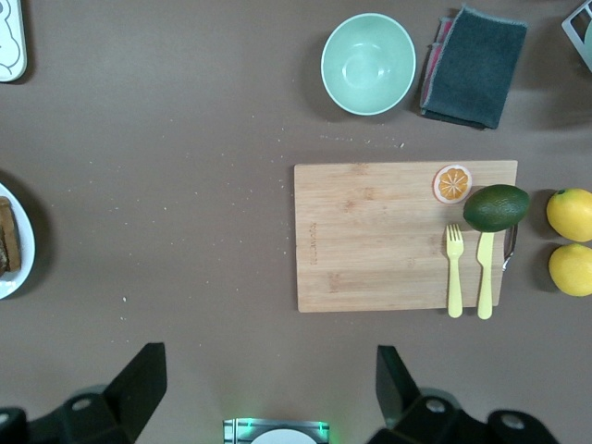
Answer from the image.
Quick one: lateral offset from the jaws to the cutting board near (371, 219)?
1) right 125 millimetres
2) left 125 millimetres
1
Based on the wrist camera, what up or down move of the end effector aligns it with the cutting board near (371, 219)?
1) down 22 millimetres
2) up 22 millimetres
2
What is the distance between the camera and the cutting board near (371, 219)?
1) 288 millimetres
2) 540 millimetres
2
